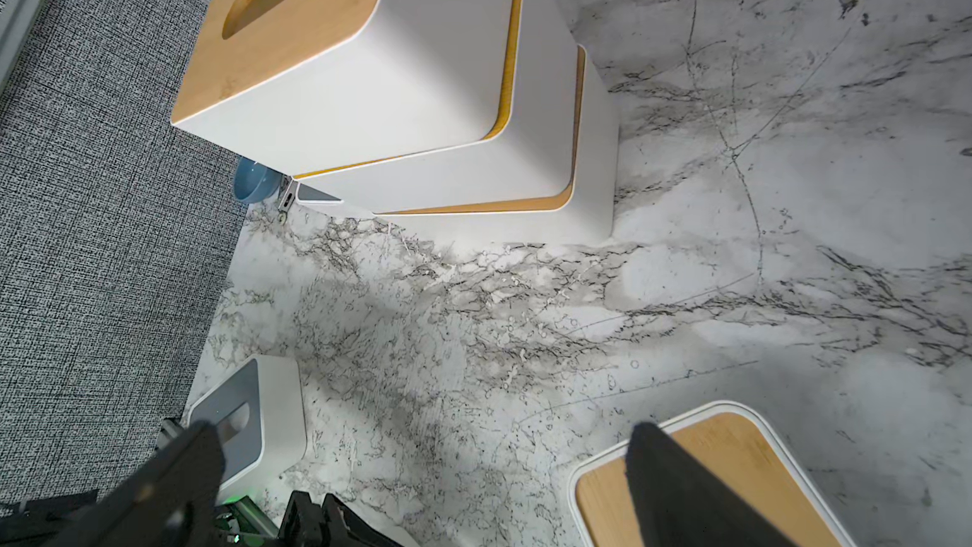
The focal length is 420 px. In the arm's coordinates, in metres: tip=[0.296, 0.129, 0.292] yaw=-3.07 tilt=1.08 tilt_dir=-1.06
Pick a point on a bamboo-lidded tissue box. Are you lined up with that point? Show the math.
Bamboo-lidded tissue box: pixel (346, 65)
Going straight down, the gripper lands at: (678, 445)
Gap right in the picture ≈ -0.047 m
Gap up in the picture ≈ 0.136 m
Picture right, in the arm's axes = (cos(yaw), sin(yaw)) = (cos(-3.07), sin(-3.07)) = (-0.997, -0.072)
Picture up, in the arm's axes = (-sin(yaw), cos(yaw)) = (0.072, -0.997)
Move = gap right × picture right + gap up × picture up = -0.047 × (-0.997, -0.072) + 0.136 × (0.072, -0.997) = (0.057, -0.132) m
Goal = tip + move = (0.296, 0.129) + (0.057, -0.132) = (0.353, -0.003) m
Length of the move = √(0.057² + (-0.132)²) = 0.144 m
Lined up (within 0.02 m)? 0.144 ≥ 0.02, so no
